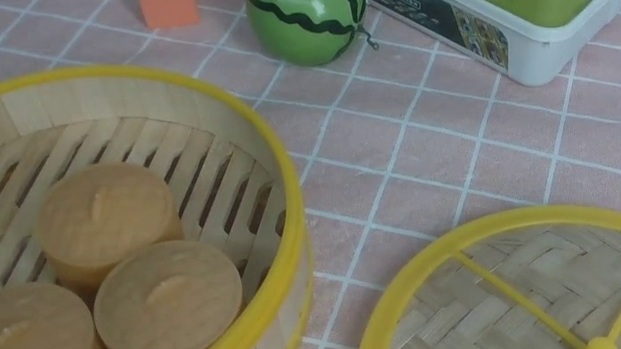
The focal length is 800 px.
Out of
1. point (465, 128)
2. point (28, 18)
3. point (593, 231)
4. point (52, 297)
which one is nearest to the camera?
point (52, 297)

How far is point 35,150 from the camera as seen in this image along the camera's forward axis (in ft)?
1.607

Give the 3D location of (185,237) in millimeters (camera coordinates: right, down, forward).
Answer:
(-64, 33, 432)

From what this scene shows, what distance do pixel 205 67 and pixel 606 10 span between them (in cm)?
27.5

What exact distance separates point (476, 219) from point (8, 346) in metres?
0.252

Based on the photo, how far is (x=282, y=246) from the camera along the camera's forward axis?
37.8cm

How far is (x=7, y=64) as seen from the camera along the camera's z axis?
588 millimetres

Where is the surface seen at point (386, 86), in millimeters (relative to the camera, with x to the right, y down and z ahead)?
(51, -59, 541)

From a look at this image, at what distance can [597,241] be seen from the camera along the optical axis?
16.42 inches

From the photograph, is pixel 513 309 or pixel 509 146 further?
pixel 509 146

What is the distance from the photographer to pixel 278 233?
418 mm

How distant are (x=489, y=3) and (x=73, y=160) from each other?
26.5 centimetres

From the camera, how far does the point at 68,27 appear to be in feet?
2.000

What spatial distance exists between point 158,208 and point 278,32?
173 mm

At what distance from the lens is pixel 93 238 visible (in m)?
0.382

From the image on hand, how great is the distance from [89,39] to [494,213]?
31.8cm

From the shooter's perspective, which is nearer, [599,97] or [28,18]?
[599,97]

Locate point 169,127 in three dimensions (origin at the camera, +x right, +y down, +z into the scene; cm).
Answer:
(-8.3, -2.8, 49.4)

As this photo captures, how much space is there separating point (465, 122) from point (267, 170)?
143 mm

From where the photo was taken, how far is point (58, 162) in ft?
1.584

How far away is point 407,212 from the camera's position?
47.0 centimetres

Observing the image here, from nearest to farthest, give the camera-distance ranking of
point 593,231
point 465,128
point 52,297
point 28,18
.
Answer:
point 52,297
point 593,231
point 465,128
point 28,18

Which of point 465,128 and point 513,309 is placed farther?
point 465,128
